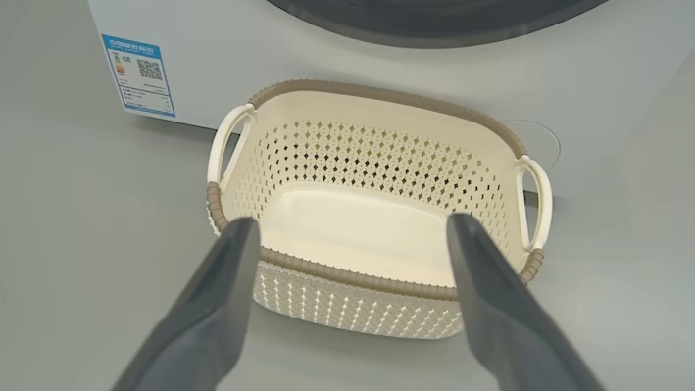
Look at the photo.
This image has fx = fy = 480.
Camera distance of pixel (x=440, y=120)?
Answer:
Approx. 19.6 in
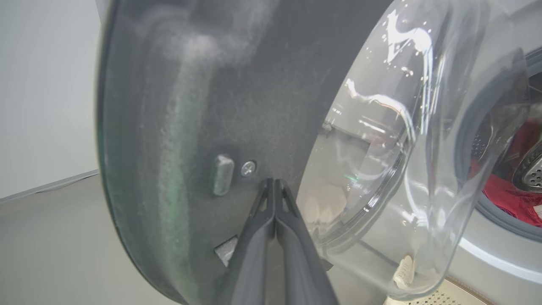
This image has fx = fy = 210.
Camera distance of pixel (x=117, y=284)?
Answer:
Approx. 18.1 in
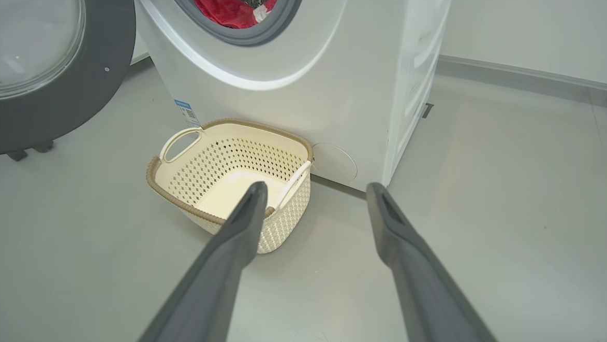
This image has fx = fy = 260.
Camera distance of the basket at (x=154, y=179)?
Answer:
Approx. 18.1 in
